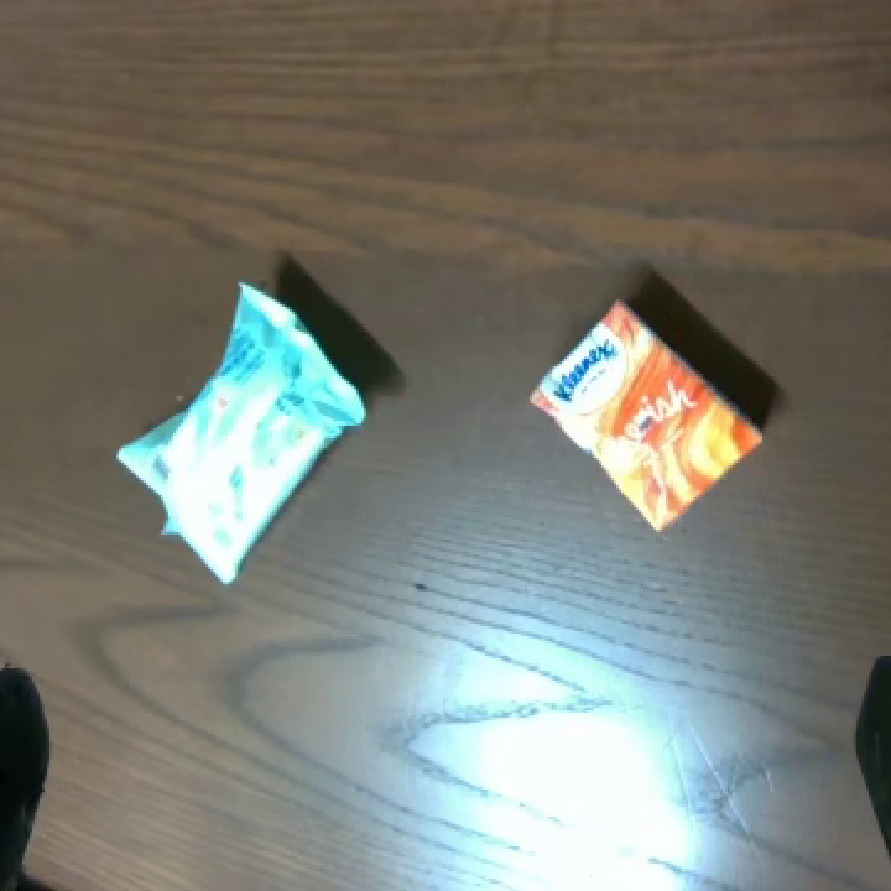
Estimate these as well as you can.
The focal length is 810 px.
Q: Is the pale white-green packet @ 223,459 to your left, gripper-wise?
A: yes
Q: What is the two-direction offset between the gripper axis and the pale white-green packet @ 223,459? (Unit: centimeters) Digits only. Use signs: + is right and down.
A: [-10.0, 8.9]
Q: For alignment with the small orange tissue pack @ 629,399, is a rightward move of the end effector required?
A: yes
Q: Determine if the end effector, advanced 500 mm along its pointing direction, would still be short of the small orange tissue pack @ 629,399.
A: no
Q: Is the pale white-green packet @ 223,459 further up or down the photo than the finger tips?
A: up
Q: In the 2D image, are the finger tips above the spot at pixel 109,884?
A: yes
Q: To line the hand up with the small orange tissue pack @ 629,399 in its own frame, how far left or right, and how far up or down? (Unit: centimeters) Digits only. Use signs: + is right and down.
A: [6.9, 3.7]
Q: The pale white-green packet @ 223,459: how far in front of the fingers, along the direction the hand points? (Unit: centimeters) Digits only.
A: 25.9
